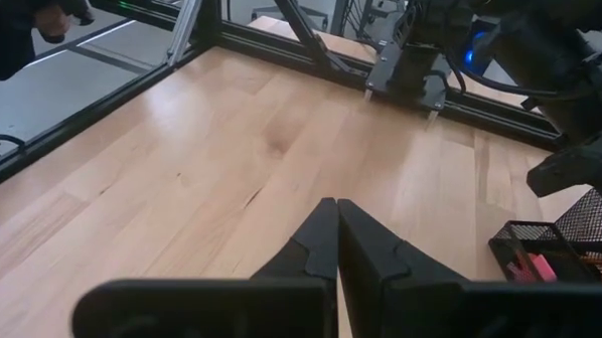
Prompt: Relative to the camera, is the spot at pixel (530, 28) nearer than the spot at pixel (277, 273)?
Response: nope

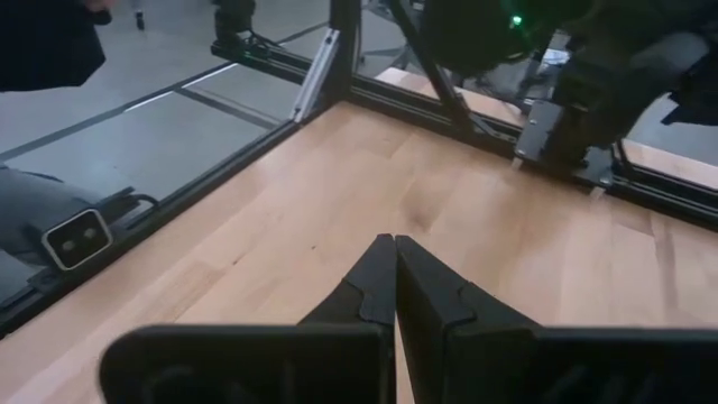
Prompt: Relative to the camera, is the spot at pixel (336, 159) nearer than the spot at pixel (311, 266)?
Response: nope

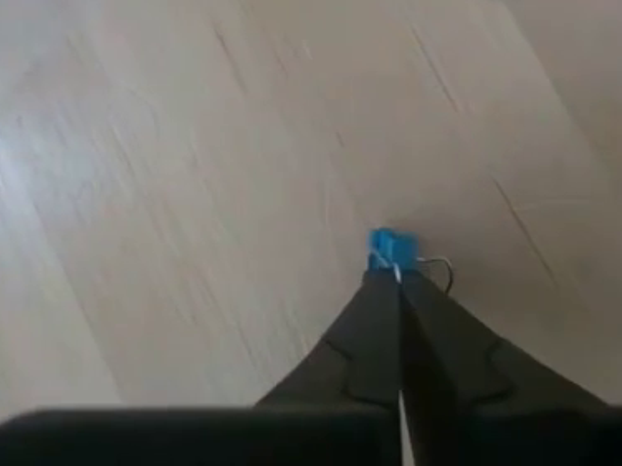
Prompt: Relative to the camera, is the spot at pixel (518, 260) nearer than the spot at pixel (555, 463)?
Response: nope

